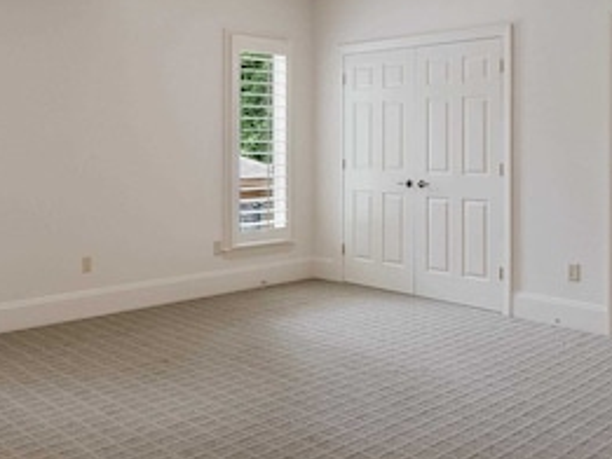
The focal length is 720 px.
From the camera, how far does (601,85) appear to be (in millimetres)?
5184

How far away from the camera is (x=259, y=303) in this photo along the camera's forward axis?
609cm

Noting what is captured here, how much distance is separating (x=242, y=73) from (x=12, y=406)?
144 inches

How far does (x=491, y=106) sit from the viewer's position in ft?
19.0

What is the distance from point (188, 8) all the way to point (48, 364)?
3.13 metres

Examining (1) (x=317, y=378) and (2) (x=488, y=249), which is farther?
(2) (x=488, y=249)

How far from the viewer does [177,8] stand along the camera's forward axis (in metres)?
5.80

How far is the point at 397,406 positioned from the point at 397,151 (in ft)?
9.99

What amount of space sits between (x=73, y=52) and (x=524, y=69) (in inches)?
135

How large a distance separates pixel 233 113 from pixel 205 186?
70cm

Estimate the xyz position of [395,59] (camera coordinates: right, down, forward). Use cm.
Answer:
(78, -153, 634)

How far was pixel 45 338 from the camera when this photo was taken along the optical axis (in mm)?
4935

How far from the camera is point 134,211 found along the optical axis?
5722mm

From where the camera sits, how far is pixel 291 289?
6.66 meters

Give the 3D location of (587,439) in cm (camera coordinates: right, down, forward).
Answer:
(126, 93, 355)

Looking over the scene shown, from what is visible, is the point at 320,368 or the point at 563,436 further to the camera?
the point at 320,368

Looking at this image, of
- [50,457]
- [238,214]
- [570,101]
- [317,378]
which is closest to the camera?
[50,457]

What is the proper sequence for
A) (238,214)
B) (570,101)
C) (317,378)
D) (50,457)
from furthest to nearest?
1. (238,214)
2. (570,101)
3. (317,378)
4. (50,457)

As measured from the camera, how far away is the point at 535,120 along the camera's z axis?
5.54 metres

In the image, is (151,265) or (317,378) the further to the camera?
(151,265)

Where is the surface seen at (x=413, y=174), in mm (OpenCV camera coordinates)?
(922, -504, 6359)

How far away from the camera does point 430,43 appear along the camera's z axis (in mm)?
6066

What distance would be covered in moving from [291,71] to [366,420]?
3.96 meters
